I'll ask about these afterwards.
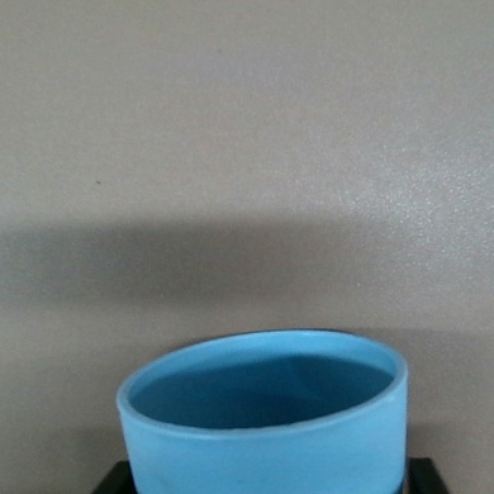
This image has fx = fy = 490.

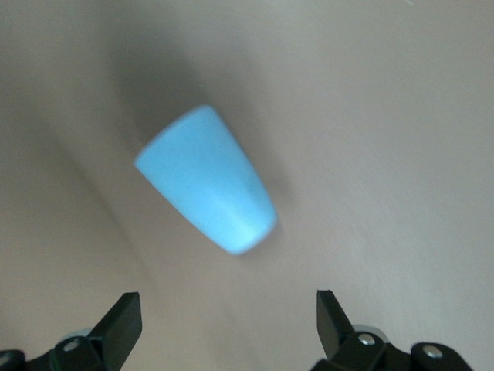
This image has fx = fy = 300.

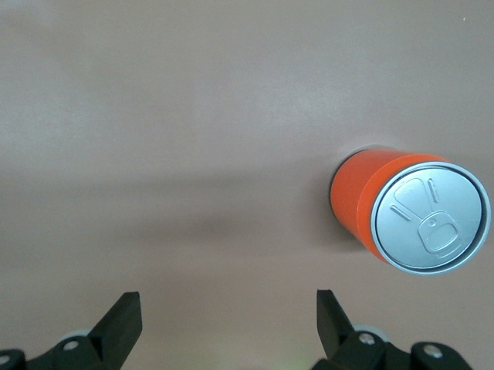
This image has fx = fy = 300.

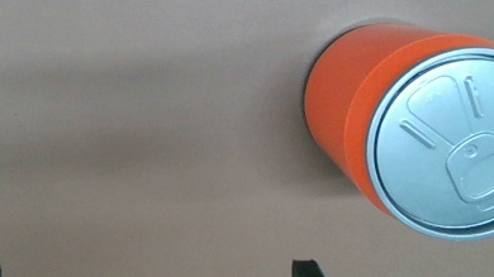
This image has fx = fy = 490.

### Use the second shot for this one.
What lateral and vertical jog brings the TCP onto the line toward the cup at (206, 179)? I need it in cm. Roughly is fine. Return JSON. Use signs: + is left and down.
{"left_cm": 2, "down_cm": -6}

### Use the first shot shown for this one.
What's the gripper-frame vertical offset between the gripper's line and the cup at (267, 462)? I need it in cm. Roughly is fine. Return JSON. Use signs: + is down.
{"down_cm": -3}

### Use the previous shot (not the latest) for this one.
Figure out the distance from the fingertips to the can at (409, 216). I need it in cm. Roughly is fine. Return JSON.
{"result_cm": 34}

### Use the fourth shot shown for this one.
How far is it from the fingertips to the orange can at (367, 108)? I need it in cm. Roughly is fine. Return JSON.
{"result_cm": 31}

